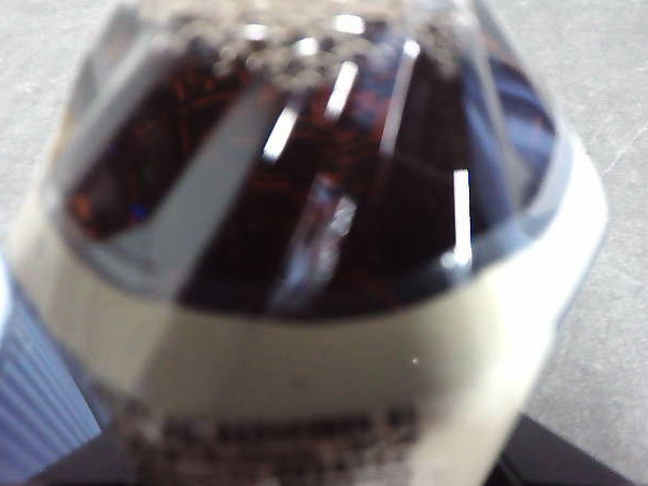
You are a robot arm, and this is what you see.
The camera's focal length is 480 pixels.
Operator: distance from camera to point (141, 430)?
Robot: 81 millimeters
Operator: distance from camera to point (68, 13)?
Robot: 449 millimeters
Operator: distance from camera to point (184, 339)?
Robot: 239 millimeters
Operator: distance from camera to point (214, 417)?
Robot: 95 millimeters
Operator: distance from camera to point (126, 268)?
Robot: 267 millimeters
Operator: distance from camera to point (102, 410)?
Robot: 216 millimeters
